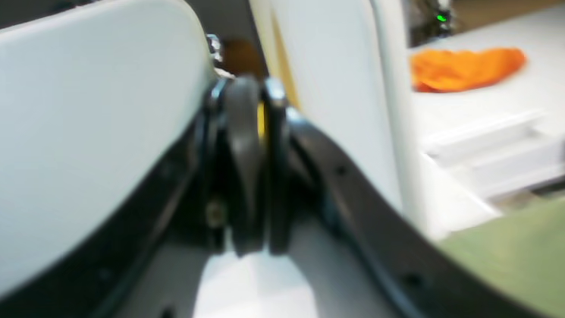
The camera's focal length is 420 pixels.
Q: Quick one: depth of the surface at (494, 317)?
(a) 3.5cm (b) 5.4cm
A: b
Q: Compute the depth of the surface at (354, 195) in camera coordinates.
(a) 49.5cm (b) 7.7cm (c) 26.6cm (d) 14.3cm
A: b
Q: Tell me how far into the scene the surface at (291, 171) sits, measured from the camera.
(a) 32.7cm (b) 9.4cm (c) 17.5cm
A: b
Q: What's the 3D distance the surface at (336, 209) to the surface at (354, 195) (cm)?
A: 0.5cm
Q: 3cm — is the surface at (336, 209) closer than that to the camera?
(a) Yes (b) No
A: b
